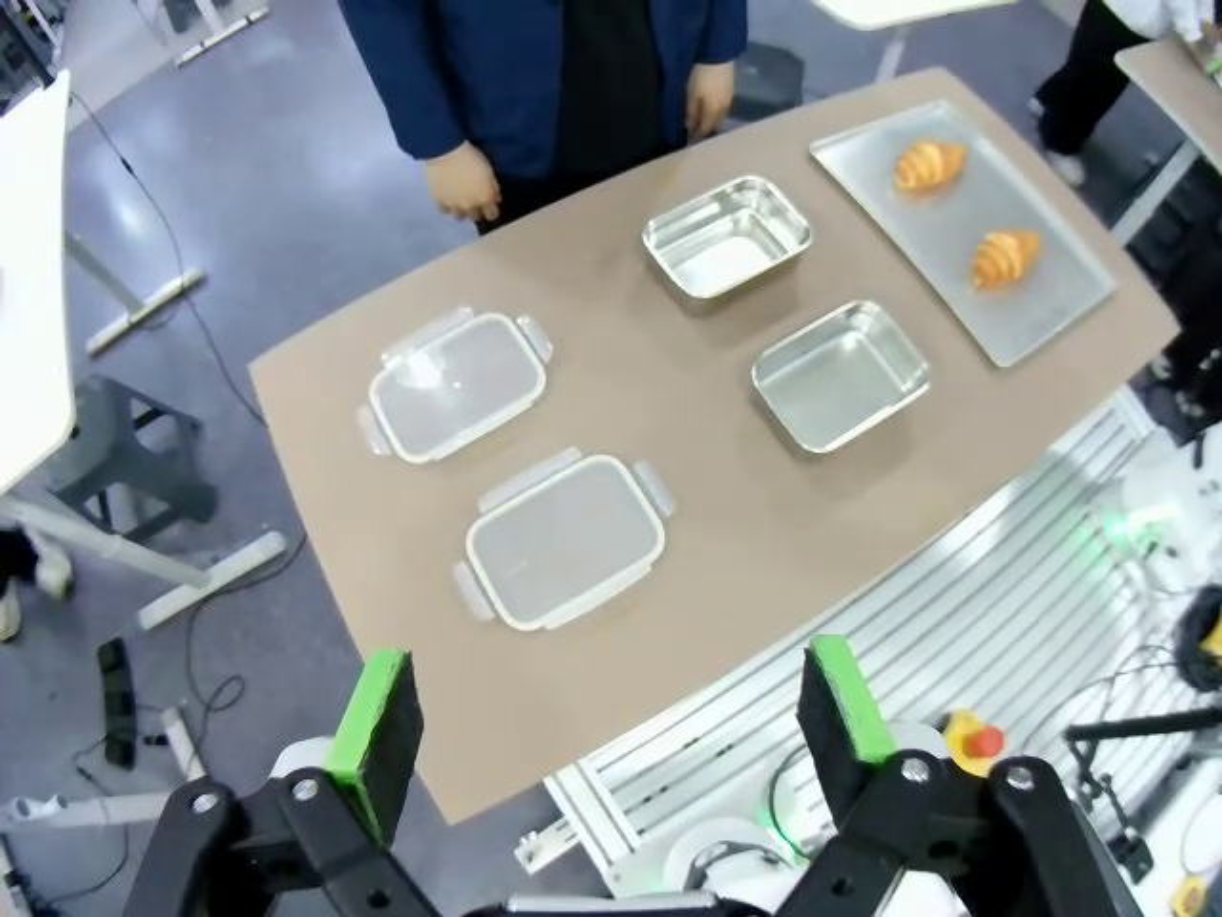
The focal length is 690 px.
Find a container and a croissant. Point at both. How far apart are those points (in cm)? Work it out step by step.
Container: pixel (569, 533), depth ~ 71.0 cm
Croissant: pixel (1007, 256), depth ~ 77.4 cm
Gap in the image plane ~ 65.6 cm
Depth gap = 77.4 - 71.0 = 6.4 cm
Straight-line distance = sqrt(gap in the image plane**2 + depth gap**2) = sqrt(65.6**2 + 6.4**2) = 65.9 cm
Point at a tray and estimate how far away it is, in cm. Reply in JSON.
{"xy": [940, 230], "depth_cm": 83.8}
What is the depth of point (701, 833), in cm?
70.4
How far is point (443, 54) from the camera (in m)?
0.73
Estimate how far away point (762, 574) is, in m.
0.69
